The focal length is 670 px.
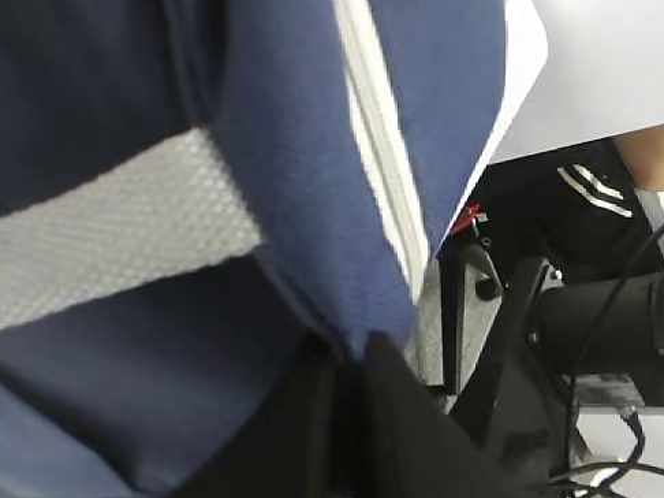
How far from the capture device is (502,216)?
1.079m

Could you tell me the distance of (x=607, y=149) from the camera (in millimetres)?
872

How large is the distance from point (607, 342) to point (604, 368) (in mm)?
21

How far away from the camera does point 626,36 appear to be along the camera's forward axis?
2.360 ft

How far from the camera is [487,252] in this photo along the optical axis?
1.154 m

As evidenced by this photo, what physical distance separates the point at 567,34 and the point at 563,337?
1.372 feet

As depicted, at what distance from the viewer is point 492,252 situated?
3.751 ft

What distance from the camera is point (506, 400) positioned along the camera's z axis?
1.543 ft

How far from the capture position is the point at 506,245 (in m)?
1.111

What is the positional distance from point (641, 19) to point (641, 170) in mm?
196

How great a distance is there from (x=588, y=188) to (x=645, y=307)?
1.741 feet

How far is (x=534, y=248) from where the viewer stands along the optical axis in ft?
3.507

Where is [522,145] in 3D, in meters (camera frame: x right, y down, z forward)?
(0.246, -0.133, 0.864)

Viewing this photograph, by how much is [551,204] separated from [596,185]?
86mm

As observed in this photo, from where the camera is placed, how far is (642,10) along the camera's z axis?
697 millimetres

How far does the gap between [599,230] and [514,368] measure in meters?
0.555

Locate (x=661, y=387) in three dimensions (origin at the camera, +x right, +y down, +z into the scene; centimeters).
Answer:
(21.1, 8.9, 43.4)

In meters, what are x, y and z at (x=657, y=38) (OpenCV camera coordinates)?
(0.343, -0.221, 0.707)
